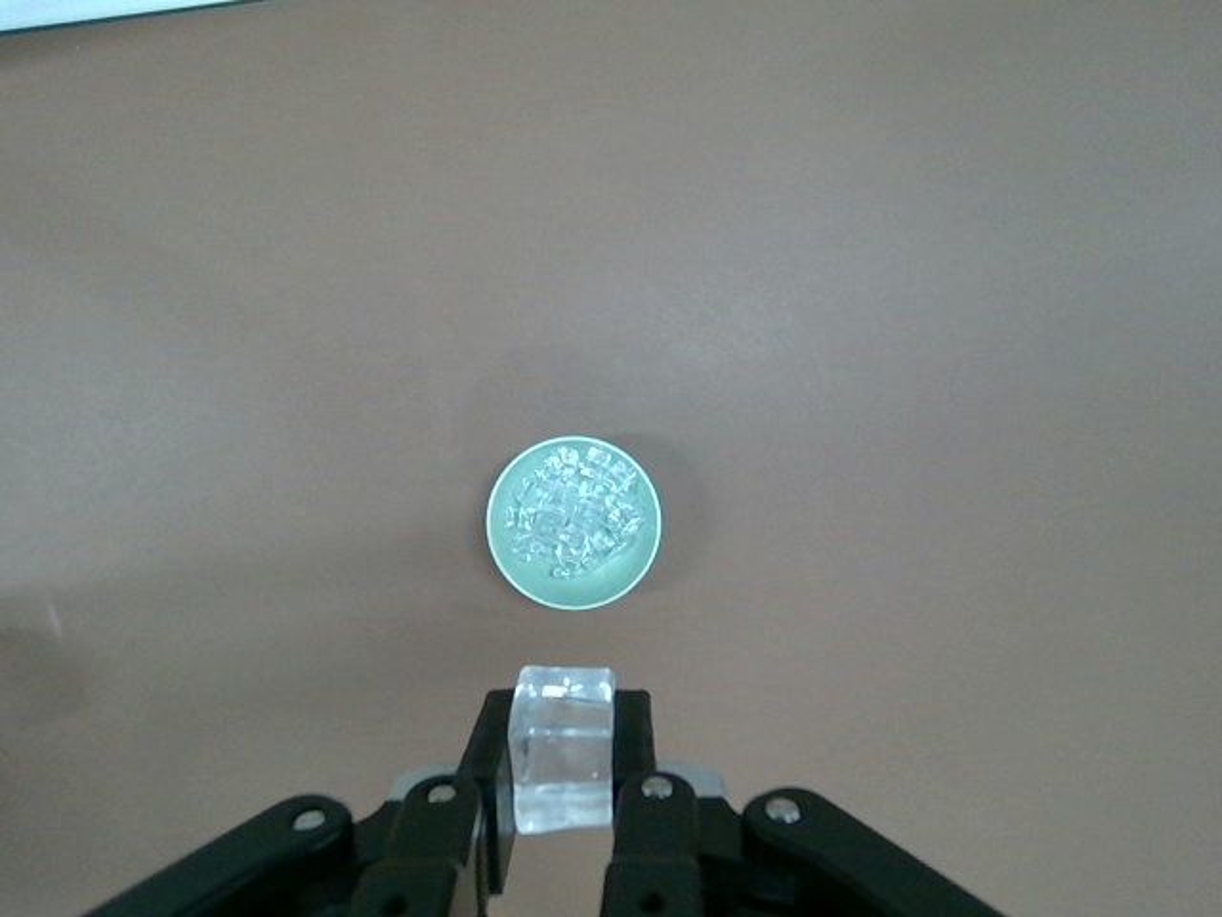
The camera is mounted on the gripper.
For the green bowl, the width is 14 centimeters.
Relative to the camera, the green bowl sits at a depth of 59 centimeters.
